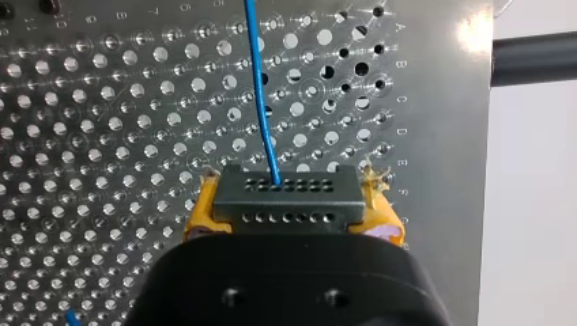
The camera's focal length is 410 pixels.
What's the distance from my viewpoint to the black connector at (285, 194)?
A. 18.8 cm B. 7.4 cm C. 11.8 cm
C.

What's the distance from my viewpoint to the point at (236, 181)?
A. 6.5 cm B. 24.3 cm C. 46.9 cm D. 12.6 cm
D.

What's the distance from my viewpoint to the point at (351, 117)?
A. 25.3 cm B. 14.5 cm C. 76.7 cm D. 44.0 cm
A.

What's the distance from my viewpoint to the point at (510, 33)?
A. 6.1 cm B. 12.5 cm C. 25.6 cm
C.

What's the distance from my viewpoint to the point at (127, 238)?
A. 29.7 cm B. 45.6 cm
A.

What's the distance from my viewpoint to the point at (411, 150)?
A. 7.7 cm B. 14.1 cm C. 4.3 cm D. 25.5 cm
D.

